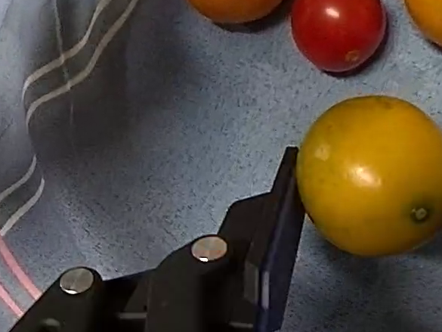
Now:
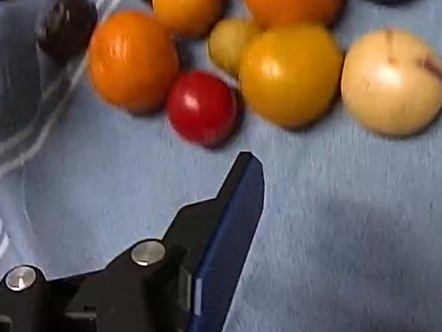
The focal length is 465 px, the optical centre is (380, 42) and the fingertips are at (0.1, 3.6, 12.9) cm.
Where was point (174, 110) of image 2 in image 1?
[303, 22]
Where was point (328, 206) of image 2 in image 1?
out of view
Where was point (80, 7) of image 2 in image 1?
out of view
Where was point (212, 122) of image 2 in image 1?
[357, 40]
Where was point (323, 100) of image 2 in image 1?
out of view
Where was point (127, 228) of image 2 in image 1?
[217, 179]
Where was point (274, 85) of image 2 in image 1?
out of view
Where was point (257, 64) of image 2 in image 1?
out of view
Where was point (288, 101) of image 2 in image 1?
out of view
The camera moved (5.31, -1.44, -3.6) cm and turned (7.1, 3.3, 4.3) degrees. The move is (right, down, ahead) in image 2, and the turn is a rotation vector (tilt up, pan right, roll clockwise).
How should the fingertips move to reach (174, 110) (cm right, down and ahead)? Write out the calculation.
Same point in image 1: (303, 22)
Lens distortion: too large to triangulate
Depth ≈ 17.5 cm
Right of the camera ≈ -8.4 cm
Down from the camera ≈ 2.8 cm
From the fingertips = (right, down, depth) - fingertips = (-8.4, 2.8, 17.5) - (0.1, 3.6, 12.9) = (-8.5, -0.8, 4.6) cm
Would the fingertips close on that exact spot? no
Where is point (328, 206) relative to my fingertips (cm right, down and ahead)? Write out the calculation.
Same point in image 1: out of view, so can't triangulate
Depth ≈ 16.6 cm
Right of the camera ≈ -2.0 cm
Down from the camera ≈ 6.2 cm
From the fingertips = (right, down, depth) - fingertips = (-2.0, 6.2, 16.6) - (0.1, 3.6, 12.9) = (-2.1, 2.6, 3.7) cm
Would the fingertips close on that exact spot? no
